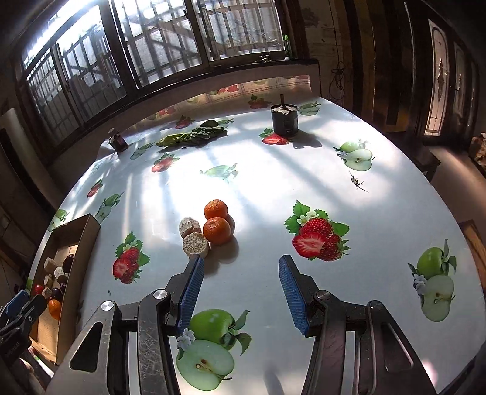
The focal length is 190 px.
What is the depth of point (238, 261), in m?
0.21
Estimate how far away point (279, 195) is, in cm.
26.2
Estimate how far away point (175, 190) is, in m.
0.32
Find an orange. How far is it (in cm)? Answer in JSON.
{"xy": [216, 229], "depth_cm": 21.4}
